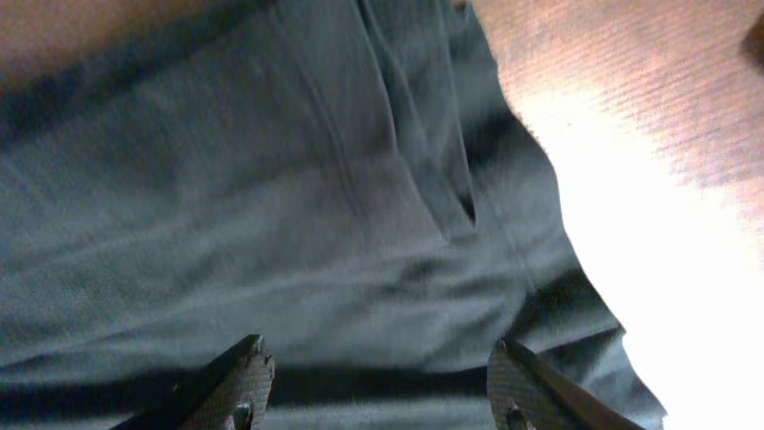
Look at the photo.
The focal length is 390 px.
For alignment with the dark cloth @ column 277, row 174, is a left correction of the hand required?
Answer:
Yep
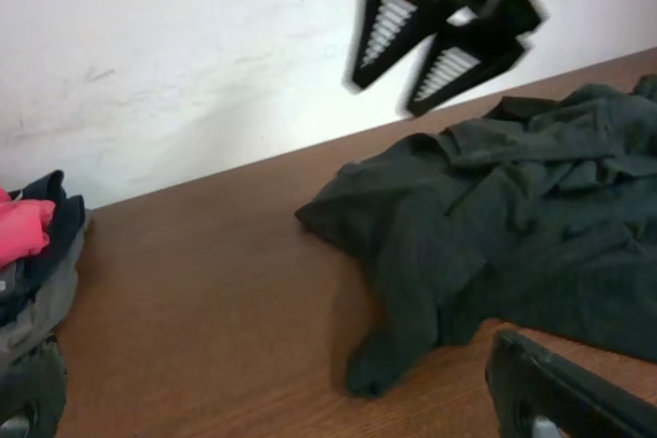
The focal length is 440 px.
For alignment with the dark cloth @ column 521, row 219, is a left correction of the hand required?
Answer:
Nope
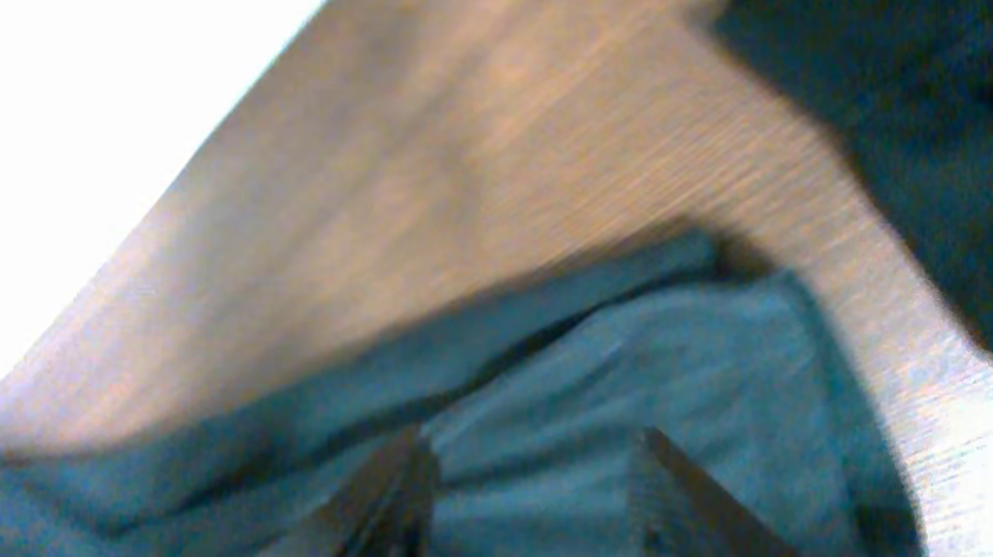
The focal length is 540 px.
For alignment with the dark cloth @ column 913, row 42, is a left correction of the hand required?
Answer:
Nope
